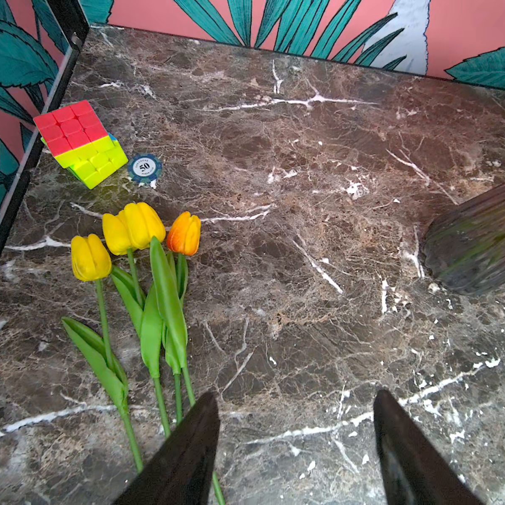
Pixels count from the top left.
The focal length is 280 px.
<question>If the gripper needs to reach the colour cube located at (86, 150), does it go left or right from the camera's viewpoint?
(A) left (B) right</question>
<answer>(A)</answer>
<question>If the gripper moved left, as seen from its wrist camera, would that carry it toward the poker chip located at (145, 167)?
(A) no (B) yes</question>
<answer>(B)</answer>
